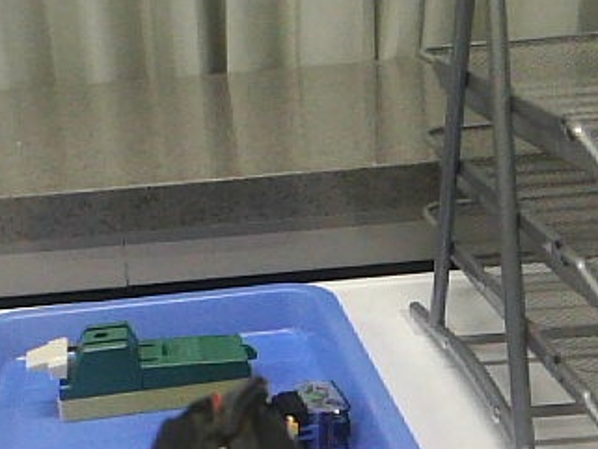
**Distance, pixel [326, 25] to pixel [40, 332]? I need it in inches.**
30.4 inches.

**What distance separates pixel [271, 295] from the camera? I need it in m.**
0.657 metres.

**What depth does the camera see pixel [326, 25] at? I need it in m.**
1.284 metres.

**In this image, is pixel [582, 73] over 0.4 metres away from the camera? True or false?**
True.

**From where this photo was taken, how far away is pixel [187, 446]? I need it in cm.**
10.6 centimetres.

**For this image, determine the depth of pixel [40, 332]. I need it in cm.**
63.2 centimetres.

